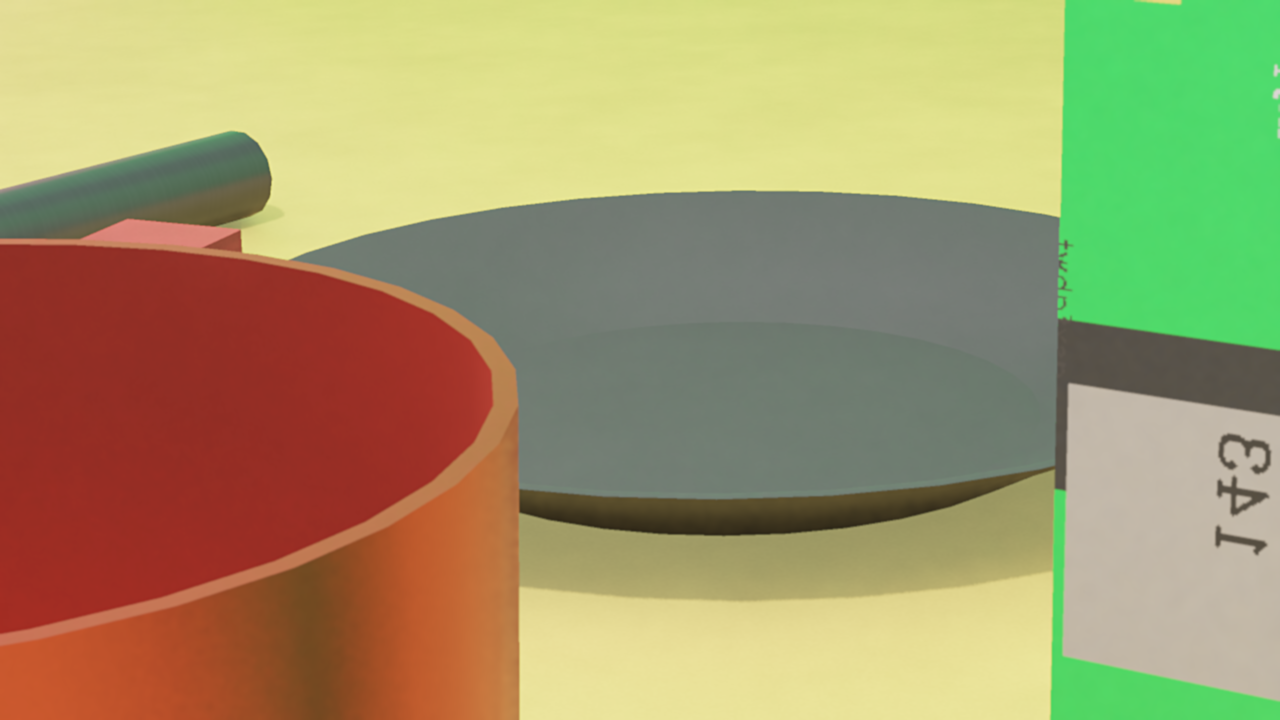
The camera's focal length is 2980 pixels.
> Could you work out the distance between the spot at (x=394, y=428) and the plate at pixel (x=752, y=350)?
~0.289 m
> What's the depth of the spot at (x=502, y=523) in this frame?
~0.352 m
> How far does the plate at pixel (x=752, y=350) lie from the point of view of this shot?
~0.698 m
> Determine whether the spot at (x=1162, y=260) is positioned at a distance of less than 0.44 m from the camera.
Yes
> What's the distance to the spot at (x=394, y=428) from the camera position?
~0.415 m
